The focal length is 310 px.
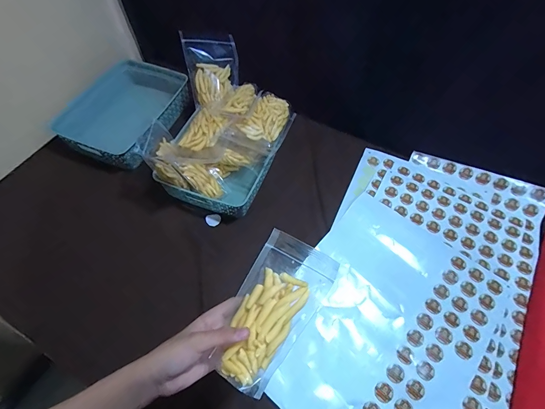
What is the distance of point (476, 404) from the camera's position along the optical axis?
532 mm

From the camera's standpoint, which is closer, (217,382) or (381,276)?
(217,382)

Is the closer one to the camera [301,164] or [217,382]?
[217,382]

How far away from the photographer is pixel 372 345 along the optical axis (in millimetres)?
583

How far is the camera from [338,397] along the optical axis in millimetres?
540

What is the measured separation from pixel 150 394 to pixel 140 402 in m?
0.012

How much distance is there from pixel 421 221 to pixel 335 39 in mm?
499

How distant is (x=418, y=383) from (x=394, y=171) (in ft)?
1.544

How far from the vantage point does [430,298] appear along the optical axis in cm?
62.5

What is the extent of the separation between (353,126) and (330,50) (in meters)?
0.216

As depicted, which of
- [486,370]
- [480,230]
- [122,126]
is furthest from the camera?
[122,126]

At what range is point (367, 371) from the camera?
56.0cm

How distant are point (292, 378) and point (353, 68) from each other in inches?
29.36

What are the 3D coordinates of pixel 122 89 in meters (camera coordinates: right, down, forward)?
(-0.428, -0.330, 0.885)

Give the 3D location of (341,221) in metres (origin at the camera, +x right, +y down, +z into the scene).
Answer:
(0.159, 0.039, 0.713)

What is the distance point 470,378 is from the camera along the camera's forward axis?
1.807ft

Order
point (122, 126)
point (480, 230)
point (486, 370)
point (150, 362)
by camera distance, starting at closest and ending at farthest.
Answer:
1. point (150, 362)
2. point (486, 370)
3. point (480, 230)
4. point (122, 126)

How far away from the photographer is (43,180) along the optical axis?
0.779 metres

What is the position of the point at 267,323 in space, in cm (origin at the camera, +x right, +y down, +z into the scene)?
(-0.5, 13.0, 33.9)

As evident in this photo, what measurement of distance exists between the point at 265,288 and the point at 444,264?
0.481 meters

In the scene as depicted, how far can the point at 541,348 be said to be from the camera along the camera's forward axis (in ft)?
1.906

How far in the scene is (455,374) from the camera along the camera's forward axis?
556mm

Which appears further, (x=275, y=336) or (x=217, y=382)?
(x=217, y=382)
